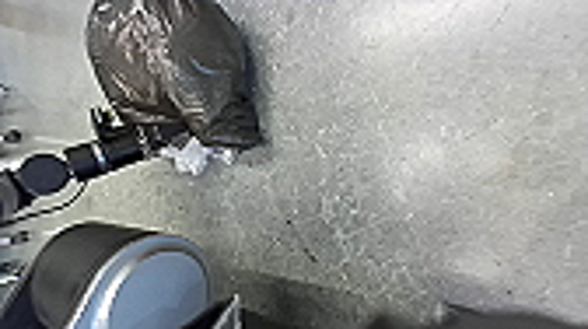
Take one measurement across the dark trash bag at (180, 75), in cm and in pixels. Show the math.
Real size ≈ 24.5 cm
Endpoints: (96, 75), (246, 75)
Size in the image = 246 - 96 = 150 px
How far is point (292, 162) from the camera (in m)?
0.521
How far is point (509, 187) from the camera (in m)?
0.344
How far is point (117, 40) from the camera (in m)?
0.477
